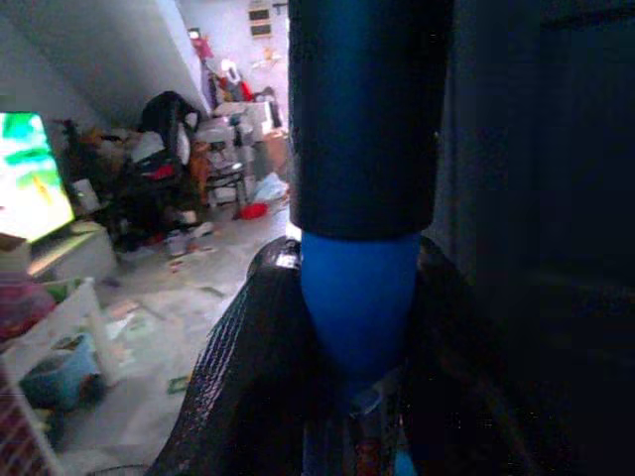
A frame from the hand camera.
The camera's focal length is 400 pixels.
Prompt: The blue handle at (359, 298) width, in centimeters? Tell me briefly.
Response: Edge to edge, the blue handle at (359, 298) spans 1.6 cm.

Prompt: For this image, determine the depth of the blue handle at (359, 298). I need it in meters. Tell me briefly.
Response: The z-distance from the camera to the blue handle at (359, 298) is 0.063 m.

